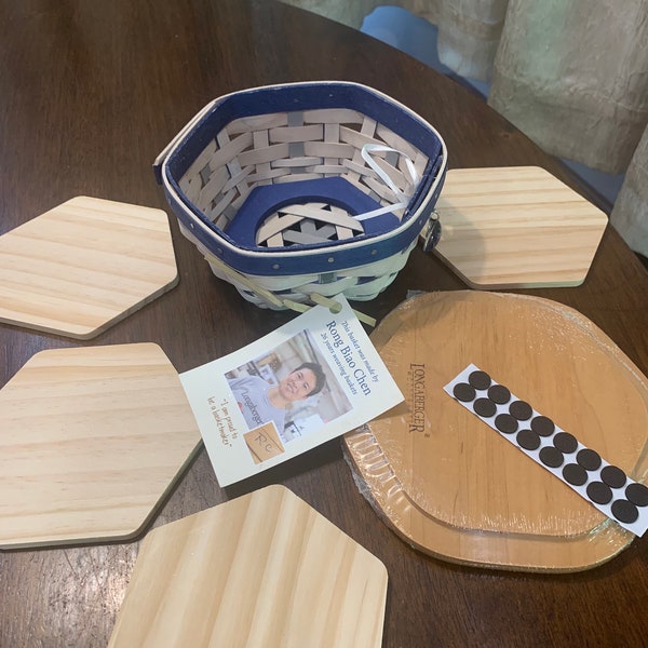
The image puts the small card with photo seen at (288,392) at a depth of 519 mm.
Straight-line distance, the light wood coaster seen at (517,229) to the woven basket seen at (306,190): 131 mm.
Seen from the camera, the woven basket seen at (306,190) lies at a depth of 593 mm.
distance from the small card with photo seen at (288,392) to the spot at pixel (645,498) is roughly 189 mm
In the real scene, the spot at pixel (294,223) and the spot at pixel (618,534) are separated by 250 mm, point to point.
